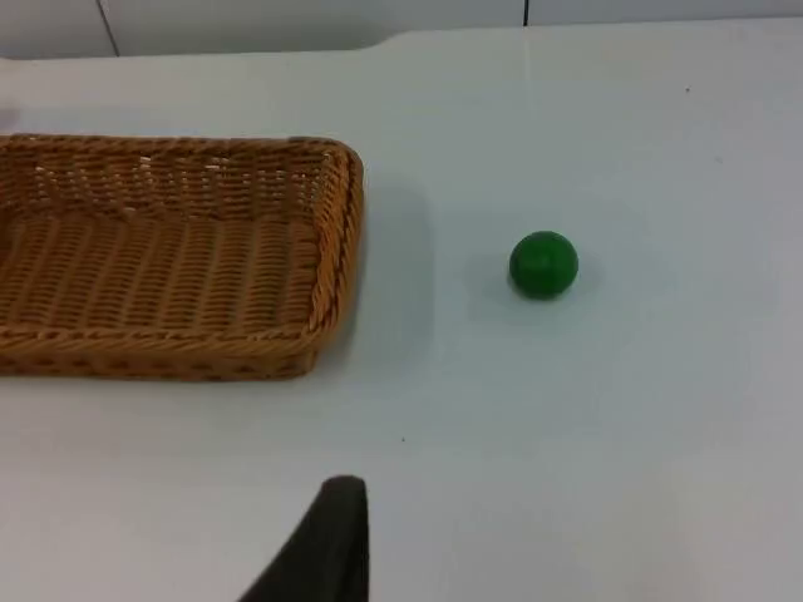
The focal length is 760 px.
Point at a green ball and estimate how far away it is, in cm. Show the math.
Pixel: (545, 262)
Edge pixels: (519, 289), (568, 240)
Size in pixels = √((568 − 519)² + (289 − 240)²) = 69 px
Real size ≈ 4.3 cm
Distance from the camera = focal length × real size ÷ size in pixels = 760 × 4.3 ÷ 69 = 47.4 cm
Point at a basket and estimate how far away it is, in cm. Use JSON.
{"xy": [163, 257], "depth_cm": 52.6}
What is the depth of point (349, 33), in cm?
74.2
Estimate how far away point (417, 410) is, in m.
0.454
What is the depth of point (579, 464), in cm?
42.7
